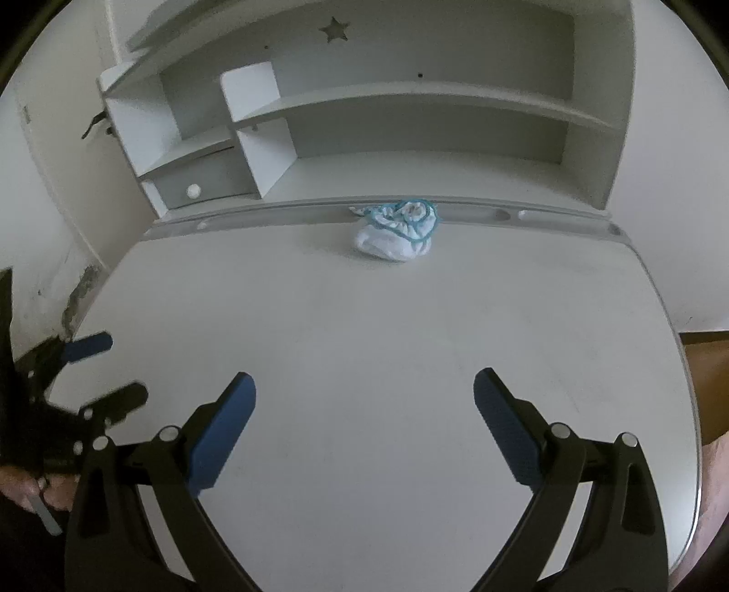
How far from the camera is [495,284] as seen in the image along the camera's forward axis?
217 millimetres

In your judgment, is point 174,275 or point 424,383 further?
point 174,275

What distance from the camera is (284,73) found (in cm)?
33.0

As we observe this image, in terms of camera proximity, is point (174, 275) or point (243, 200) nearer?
point (174, 275)

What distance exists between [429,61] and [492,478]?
1.583ft

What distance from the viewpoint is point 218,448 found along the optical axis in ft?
0.23

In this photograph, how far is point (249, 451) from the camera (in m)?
0.16

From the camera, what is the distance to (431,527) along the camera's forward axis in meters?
0.12

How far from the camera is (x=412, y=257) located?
24.4cm

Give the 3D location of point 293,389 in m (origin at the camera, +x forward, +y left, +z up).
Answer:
(0.184, 0.051, -0.063)

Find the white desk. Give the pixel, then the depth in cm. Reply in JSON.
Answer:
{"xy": [365, 328], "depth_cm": 20.8}

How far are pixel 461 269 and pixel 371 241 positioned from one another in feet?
0.27

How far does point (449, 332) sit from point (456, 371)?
3.2 centimetres

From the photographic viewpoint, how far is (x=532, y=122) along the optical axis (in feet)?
1.06

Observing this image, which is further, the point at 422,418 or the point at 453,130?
the point at 453,130

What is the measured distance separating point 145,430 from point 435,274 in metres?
0.29

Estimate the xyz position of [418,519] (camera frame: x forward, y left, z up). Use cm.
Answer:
(11.9, -2.9, -12.4)

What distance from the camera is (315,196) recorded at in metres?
0.35
